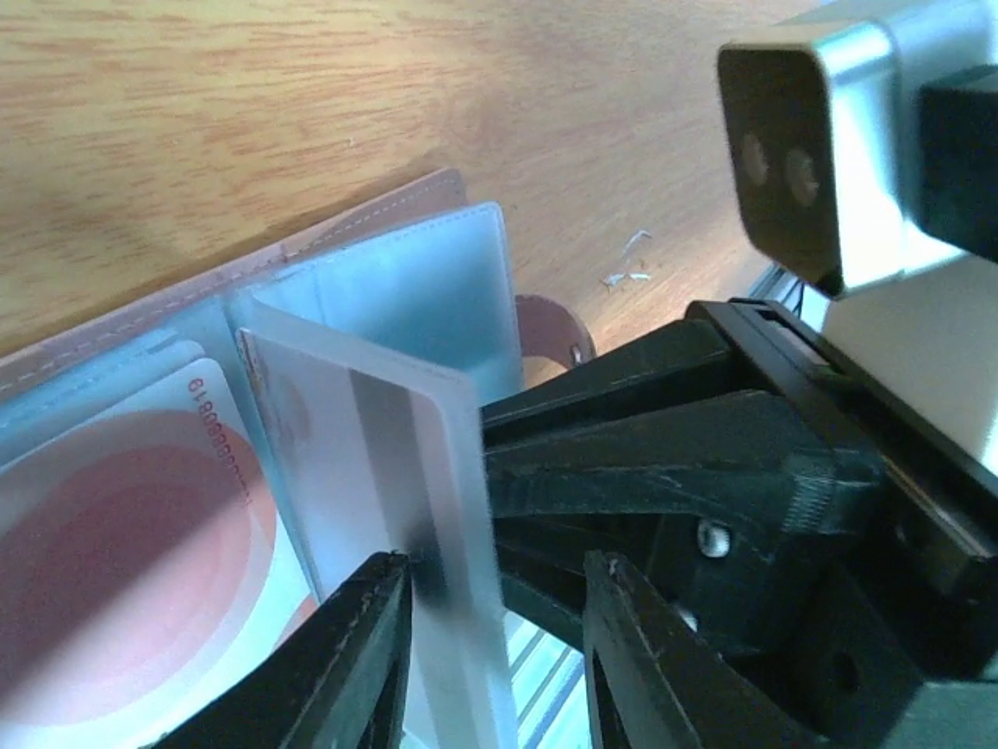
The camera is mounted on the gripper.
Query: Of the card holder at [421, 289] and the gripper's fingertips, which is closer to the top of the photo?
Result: the card holder at [421, 289]
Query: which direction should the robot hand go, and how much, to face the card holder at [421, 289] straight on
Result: 18 mm to the left / 28 mm up
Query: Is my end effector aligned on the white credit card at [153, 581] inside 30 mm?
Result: nope
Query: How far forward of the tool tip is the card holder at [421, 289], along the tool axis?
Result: approximately 60 mm
